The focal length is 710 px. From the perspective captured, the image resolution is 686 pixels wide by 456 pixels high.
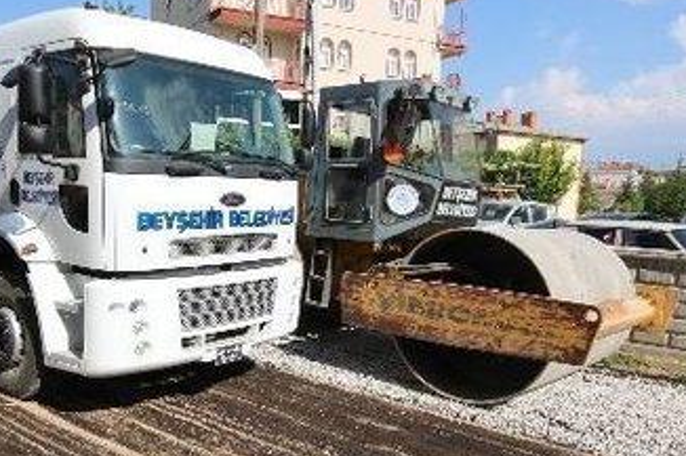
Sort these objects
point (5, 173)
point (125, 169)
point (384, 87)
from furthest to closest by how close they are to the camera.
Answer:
point (384, 87) → point (5, 173) → point (125, 169)

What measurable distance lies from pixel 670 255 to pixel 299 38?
2961 centimetres

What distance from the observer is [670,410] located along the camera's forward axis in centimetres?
660

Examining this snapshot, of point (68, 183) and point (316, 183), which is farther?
point (316, 183)

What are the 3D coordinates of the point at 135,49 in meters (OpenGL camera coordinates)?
(-1.61, 1.38, -5.37)

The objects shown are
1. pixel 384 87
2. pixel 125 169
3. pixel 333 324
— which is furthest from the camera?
pixel 333 324

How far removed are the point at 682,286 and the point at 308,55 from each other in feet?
38.3

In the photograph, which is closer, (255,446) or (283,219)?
(255,446)

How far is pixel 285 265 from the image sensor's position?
6.42 m

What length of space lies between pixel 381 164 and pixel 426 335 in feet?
5.79

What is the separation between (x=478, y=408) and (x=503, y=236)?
59.4 inches

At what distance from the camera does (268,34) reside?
34.7 metres

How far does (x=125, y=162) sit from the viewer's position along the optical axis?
5.02m

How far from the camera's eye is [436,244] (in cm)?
717

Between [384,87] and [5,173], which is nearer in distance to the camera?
[5,173]

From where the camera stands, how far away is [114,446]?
489cm

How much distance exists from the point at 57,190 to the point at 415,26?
111 ft

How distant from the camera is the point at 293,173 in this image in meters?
6.49

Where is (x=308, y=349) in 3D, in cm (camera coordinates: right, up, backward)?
(-41, -139, -805)

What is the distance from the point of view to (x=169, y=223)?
5.24m

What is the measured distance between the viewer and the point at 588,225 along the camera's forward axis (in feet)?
39.4

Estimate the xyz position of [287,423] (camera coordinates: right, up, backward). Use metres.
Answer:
(-0.45, -1.56, -5.60)

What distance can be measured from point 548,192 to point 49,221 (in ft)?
129
